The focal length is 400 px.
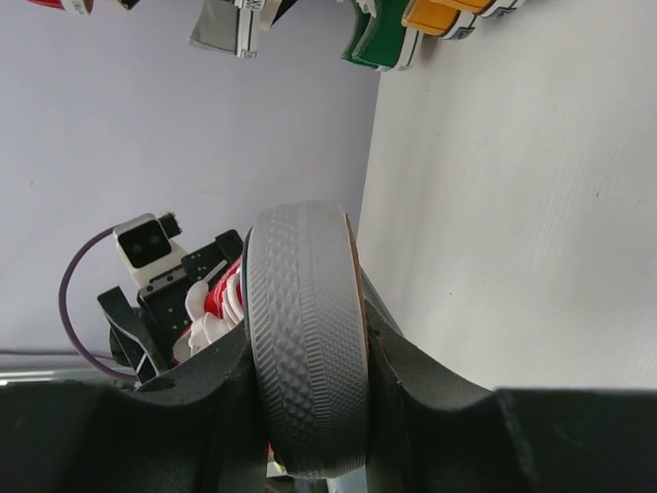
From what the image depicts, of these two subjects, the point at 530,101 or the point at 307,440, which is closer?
the point at 307,440

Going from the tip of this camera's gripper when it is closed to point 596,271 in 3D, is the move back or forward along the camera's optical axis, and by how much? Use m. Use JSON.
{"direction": "forward", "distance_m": 0.143}

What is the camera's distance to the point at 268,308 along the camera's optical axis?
92 mm

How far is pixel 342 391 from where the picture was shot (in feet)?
0.30

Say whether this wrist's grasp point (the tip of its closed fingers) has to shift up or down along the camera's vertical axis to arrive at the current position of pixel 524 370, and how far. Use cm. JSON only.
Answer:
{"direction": "down", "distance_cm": 8.9}

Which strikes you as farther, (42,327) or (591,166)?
(42,327)

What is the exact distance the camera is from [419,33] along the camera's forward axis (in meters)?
0.50

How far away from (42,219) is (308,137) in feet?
1.79

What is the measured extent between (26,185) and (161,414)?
90.4 cm

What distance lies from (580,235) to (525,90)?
0.15 meters

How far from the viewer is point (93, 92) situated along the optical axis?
0.70 metres

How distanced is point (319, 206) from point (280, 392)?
49 millimetres

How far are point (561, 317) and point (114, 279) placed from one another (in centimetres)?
83.1

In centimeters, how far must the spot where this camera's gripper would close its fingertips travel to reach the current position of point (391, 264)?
54.1

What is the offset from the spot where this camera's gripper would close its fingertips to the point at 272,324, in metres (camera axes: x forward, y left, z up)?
(-0.058, 0.009, 0.003)

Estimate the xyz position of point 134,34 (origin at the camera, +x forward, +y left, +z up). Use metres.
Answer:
(0.681, 0.331, 0.369)

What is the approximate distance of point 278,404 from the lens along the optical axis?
0.09m

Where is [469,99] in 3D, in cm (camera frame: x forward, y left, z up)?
(45.7, -16.1, 17.2)

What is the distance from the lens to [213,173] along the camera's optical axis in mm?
806

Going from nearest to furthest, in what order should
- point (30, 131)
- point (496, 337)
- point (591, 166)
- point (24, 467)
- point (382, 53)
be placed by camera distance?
point (24, 467)
point (591, 166)
point (496, 337)
point (382, 53)
point (30, 131)

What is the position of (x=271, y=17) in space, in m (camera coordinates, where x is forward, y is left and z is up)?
(0.475, 0.068, 0.276)

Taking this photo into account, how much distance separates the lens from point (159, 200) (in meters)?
0.81

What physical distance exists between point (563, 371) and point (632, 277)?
98mm

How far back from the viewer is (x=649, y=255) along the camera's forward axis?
254 mm

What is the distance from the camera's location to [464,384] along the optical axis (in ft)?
0.24

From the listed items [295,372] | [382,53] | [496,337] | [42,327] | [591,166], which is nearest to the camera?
[295,372]

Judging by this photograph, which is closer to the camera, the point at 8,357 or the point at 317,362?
the point at 317,362
